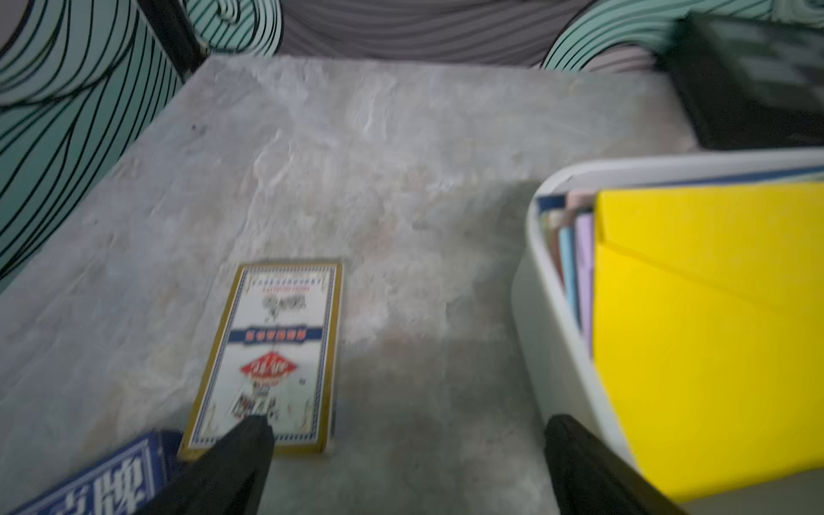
By how much should the gripper move forward to bring its tips level with the card pack located at (267,356), in cm? A rough figure will do.
5 cm
How far is the card pack located at (267,356) laterally from where the fingertips are, in cm? A rough figure will do.
7 cm to the left
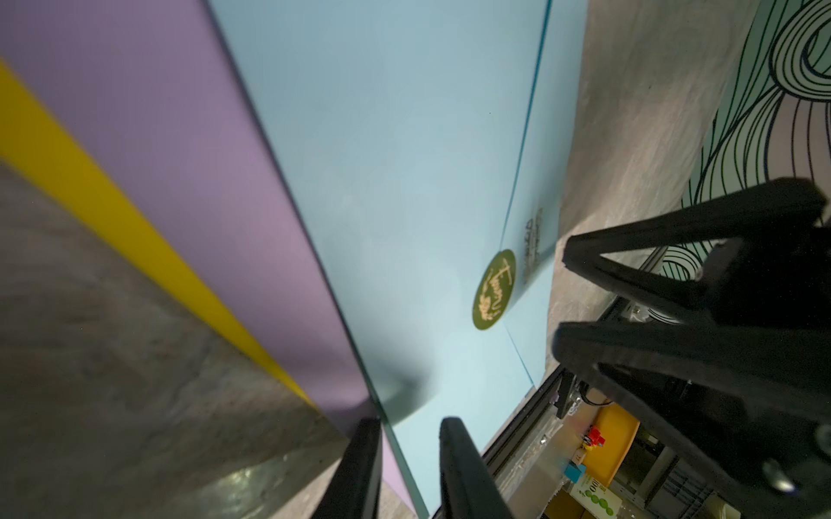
How far is the yellow envelope located at (112,193) laterally from where the fingertips are, in cm? A rough figure will do.
4 cm to the left
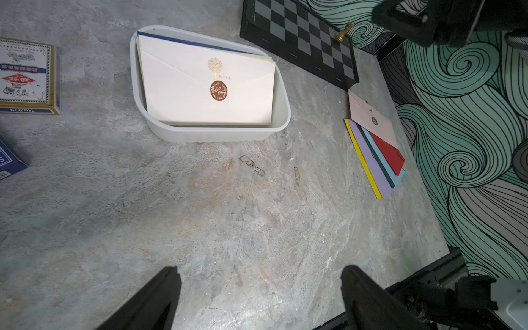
How far is the cream envelope located at (205,85) laterally from where the fingertips are, in cm? A rough figure will do.
9 cm to the left
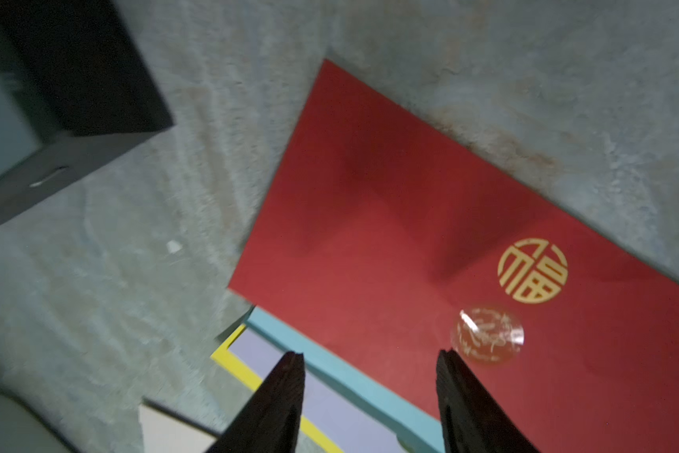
How far is the red envelope located at (389,225) laterally from where the fingertips are, in cm? A rough figure will do.
1 cm to the right
